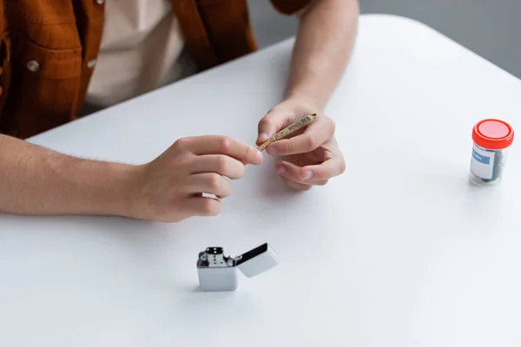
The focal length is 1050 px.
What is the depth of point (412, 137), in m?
1.177
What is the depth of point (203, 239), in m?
1.077
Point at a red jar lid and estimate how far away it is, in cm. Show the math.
Pixel: (492, 134)
Opposite edges: (472, 133), (513, 135)
Size in pixels = √((513 - 472)² + (135 - 133)²) = 41 px
Real size ≈ 4.3 cm
Distance from the camera = focal length · real size / size in pixels = 1050 · 4.3 / 41 = 110.1 cm
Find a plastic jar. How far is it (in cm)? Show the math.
Pixel: (490, 151)
Opposite edges: (483, 185), (496, 120)
Size in pixels = √((496 - 483)² + (185 - 120)²) = 66 px
Real size ≈ 6.9 cm
Distance from the camera = focal length · real size / size in pixels = 1050 · 6.9 / 66 = 109.8 cm
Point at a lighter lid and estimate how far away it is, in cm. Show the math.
Pixel: (257, 260)
Opposite edges: (238, 267), (276, 254)
Size in pixels = √((276 - 238)² + (267 - 254)²) = 40 px
Real size ≈ 3.9 cm
Distance from the camera = focal length · real size / size in pixels = 1050 · 3.9 / 40 = 102.4 cm
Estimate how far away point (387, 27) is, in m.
1.352
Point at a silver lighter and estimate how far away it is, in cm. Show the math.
Pixel: (227, 267)
Opposite edges: (199, 275), (276, 256)
Size in pixels = √((276 - 199)² + (275 - 256)²) = 79 px
Real size ≈ 7.6 cm
Distance from the camera = focal length · real size / size in pixels = 1050 · 7.6 / 79 = 101.0 cm
